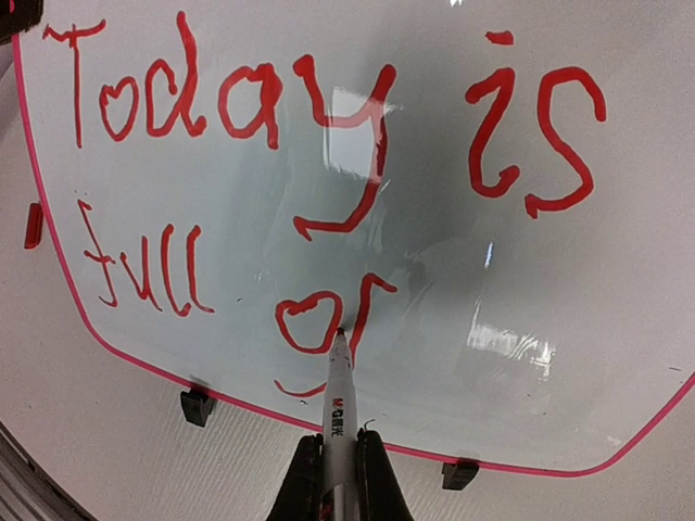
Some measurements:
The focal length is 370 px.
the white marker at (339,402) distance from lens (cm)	11.1
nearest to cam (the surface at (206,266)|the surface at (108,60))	surface at (108,60)
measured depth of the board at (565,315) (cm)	12.2
